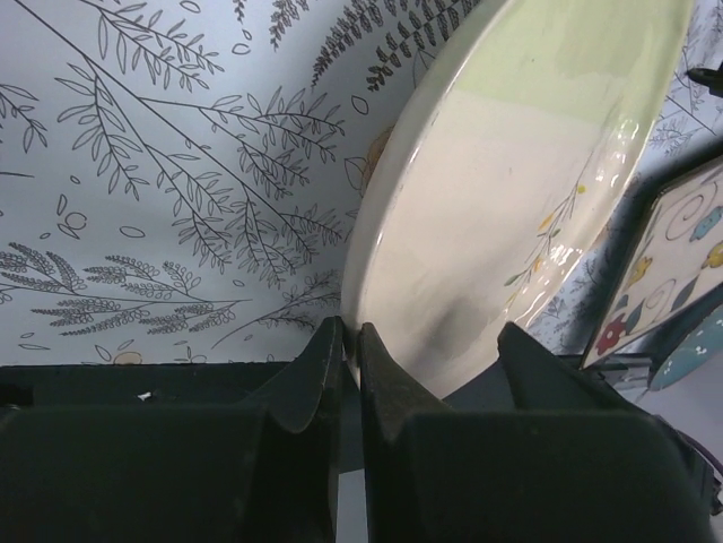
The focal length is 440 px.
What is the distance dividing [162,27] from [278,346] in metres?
0.143

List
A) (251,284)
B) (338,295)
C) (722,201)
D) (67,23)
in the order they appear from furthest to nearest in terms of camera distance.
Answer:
1. (722,201)
2. (338,295)
3. (251,284)
4. (67,23)

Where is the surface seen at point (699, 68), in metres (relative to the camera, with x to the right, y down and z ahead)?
(0.186, -0.111, 0.235)

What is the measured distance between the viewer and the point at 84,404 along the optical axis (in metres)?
0.183

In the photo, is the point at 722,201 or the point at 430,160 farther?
the point at 722,201

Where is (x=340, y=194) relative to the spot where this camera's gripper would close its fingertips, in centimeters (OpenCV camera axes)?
(-0.3, -5.1, 2.9)

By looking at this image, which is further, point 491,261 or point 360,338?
point 491,261

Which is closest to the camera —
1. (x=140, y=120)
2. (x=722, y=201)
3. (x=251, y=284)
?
(x=140, y=120)

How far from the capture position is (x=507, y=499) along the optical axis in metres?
0.029

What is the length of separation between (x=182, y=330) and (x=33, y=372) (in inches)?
2.12

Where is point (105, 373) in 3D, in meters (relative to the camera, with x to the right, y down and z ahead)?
(-0.100, 0.040, 0.178)

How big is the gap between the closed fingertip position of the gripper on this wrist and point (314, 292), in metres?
0.060

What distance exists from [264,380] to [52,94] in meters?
0.157

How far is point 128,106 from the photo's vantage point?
0.124 m

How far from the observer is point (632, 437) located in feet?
0.105

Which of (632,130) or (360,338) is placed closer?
(360,338)

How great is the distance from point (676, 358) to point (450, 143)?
0.619 meters

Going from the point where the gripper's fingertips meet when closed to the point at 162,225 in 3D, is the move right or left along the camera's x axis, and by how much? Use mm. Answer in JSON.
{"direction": "left", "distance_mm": 64}

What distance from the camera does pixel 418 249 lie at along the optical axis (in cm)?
16.5

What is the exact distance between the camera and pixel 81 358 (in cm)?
16.8

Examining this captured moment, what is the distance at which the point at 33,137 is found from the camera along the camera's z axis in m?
0.117

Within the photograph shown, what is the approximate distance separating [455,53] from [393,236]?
5.9 cm

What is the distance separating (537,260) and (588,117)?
3.26 inches

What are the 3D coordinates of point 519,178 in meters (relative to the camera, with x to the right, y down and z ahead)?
(0.071, -0.041, 0.188)

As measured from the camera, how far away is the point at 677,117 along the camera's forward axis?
0.259 meters

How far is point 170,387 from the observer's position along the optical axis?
0.656 feet

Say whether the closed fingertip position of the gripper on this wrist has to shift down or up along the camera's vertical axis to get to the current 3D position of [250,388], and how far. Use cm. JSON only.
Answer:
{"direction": "down", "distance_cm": 4.0}
